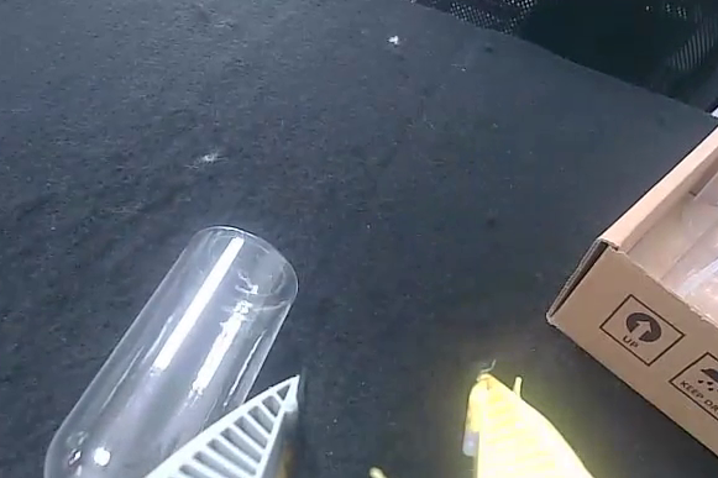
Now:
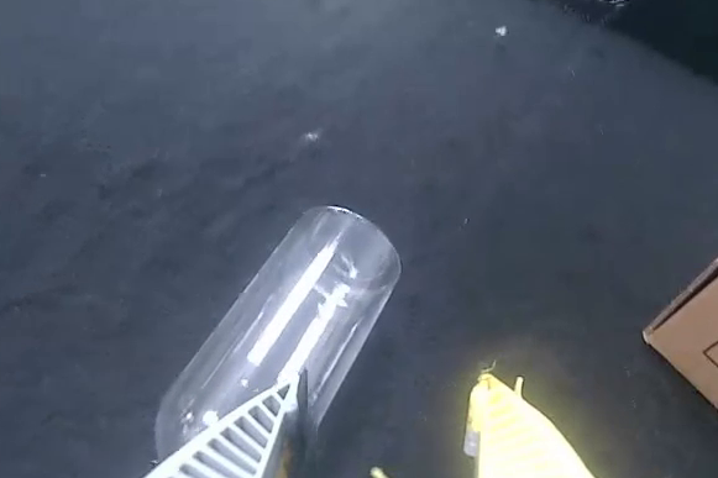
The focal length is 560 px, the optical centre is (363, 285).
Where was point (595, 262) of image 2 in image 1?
[496, 252]
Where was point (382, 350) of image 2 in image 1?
[291, 362]
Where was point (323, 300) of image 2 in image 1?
[226, 317]
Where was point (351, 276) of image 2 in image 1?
[252, 291]
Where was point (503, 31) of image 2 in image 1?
[396, 40]
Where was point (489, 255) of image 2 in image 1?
[394, 256]
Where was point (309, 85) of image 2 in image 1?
[203, 106]
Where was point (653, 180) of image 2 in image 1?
[548, 169]
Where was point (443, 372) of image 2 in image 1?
[353, 376]
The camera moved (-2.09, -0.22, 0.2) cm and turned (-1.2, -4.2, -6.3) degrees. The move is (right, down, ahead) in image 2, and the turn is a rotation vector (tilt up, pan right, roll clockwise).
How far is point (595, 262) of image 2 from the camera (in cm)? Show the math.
In image 1: (496, 252)
Lens distortion: small
Corrected for the turn = (496, 252) rotated by (1.2, 4.2, 6.3) degrees = (544, 257)
Disparity in x = 544 - 595 = -51 px
Pixels from centre = 544 - 363 = 181 px
Depth = (focal length * move right - pixels from centre * move ahead) / disparity = (560 * (-2.09) - 181 * 0.2) / (-51) = (-1170.4 - 36.2) / (-51) = -1206.6 / (-51) = 23.7 cm
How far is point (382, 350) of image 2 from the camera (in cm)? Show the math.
In image 1: (291, 362)
Lens distortion: small
Corrected for the turn = (291, 362) rotated by (1.2, 4.2, 6.3) degrees = (325, 344)
Disparity in x = 325 - 382 = -57 px
Pixels from centre = 325 - 363 = -38 px
Depth = (focal length * move right - pixels from centre * move ahead) / disparity = (560 * (-2.09) - (-38) * 0.2) / (-57) = (-1170.4 - (-7.6)) / (-57) = -1162.8 / (-57) = 20.4 cm
